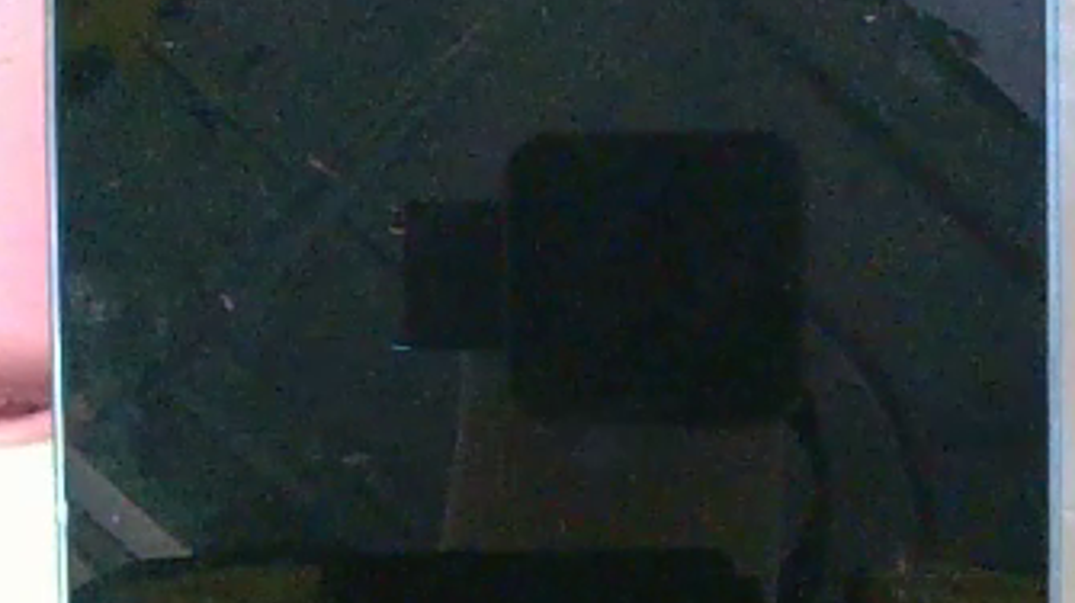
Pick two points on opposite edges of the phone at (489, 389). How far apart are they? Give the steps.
Physical size ≈ 6.9 cm
Edges: (59, 389), (1047, 389)
Size in the image = 1047 - 59 = 988 px
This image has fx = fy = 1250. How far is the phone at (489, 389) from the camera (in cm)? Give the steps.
Distance = focal length * physical size / size in the image = 1250 * 6.9 / 988 = 8.7 cm
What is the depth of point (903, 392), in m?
0.085
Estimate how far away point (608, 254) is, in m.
0.086
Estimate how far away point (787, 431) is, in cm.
8.5
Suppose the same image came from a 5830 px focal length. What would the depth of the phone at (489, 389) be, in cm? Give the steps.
Distance = focal length * physical size / size in the image = 5830 * 6.9 / 988 = 40.7 cm
